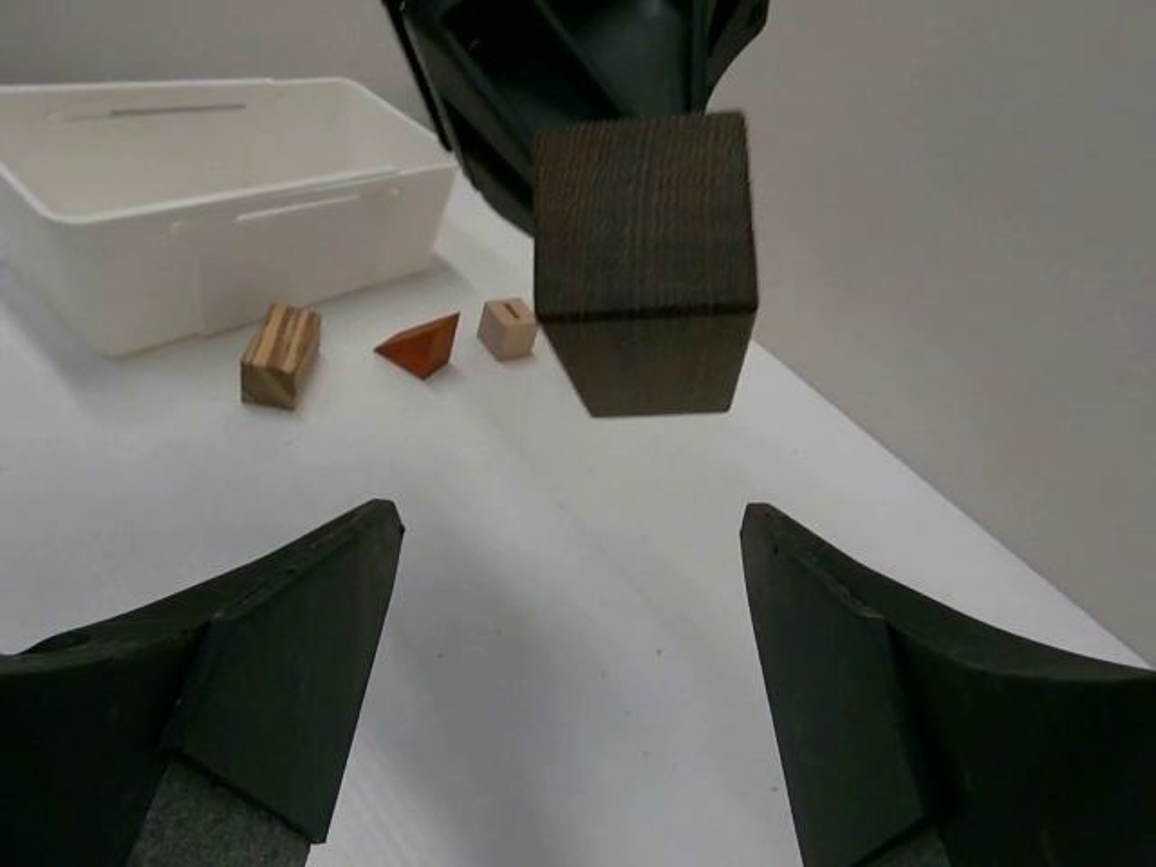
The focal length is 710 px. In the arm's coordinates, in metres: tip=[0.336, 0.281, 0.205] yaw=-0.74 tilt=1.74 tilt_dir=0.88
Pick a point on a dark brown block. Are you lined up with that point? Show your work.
Dark brown block: at (643, 233)
Spot straight below the gripper: (566, 519)
Offset right in the image ~ -0.008 m, after correcting for the viewing angle (in raw pixels, the point is right of the landing spot)
Offset up in the image ~ -0.012 m, after correcting for the viewing angle (in raw pixels, the point is above the landing spot)
Image right, in the arm's axes = (cos(yaw), sin(yaw)) = (cos(-0.74), sin(-0.74)) = (0.738, -0.674)
Image up, in the arm's axes = (-sin(yaw), cos(yaw)) = (0.674, 0.738)
Move = offset right * image right + offset up * image up = -0.008 * (0.738, -0.674) + (-0.012) * (0.674, 0.738) = (-0.014, -0.003) m
Target = tip + move = (0.336, 0.281) + (-0.014, -0.003) = (0.322, 0.278) m
Length of the move = sqrt((-0.014)**2 + (-0.003)**2) = 0.014 m
Lined up (within 0.02 m)? 0.014 < 0.02, so yes
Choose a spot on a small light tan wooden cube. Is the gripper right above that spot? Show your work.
Small light tan wooden cube: at (508, 329)
Spot straight below the gripper: (566, 519)
Offset right in the image ~ -0.008 m
Offset up in the image ~ 0.313 m
Image right, in the arm's axes = (cos(yaw), sin(yaw)) = (cos(-0.74), sin(-0.74)) = (0.738, -0.674)
Image up, in the arm's axes = (-sin(yaw), cos(yaw)) = (0.674, 0.738)
Move = offset right * image right + offset up * image up = -0.008 * (0.738, -0.674) + 0.313 * (0.674, 0.738) = (0.205, 0.236) m
Target = tip + move = (0.336, 0.281) + (0.205, 0.236) = (0.541, 0.517) m
Length of the move = sqrt(0.205**2 + 0.236**2) = 0.313 m
Lined up (within 0.02 m)? 0.313 >= 0.02, so no
